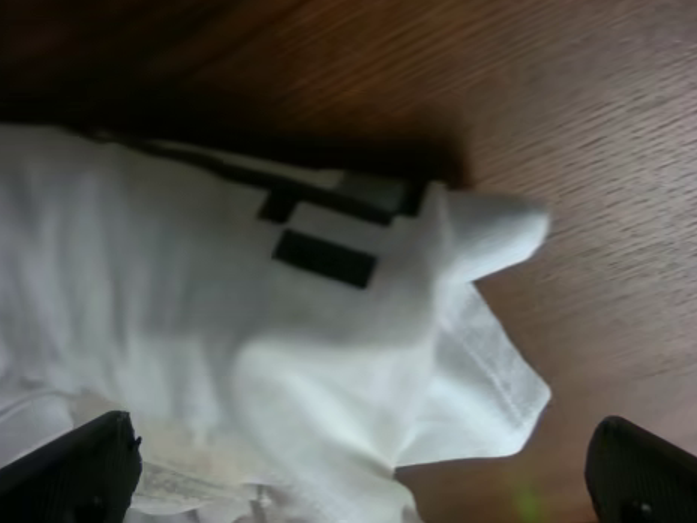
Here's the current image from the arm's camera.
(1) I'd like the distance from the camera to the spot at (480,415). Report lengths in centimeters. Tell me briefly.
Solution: In camera coordinates, the spot at (480,415) has a depth of 18.6 cm.
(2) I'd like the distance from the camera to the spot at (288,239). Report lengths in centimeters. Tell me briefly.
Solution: In camera coordinates, the spot at (288,239) has a depth of 12.7 cm.
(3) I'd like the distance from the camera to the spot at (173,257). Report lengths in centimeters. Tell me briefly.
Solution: In camera coordinates, the spot at (173,257) has a depth of 12.8 cm.
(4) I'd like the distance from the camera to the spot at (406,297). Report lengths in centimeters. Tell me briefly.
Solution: In camera coordinates, the spot at (406,297) has a depth of 12.5 cm.
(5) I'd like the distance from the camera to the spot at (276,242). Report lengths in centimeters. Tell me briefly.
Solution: In camera coordinates, the spot at (276,242) has a depth of 12.6 cm.
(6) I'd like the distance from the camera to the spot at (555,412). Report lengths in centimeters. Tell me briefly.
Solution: In camera coordinates, the spot at (555,412) has a depth of 22.6 cm.
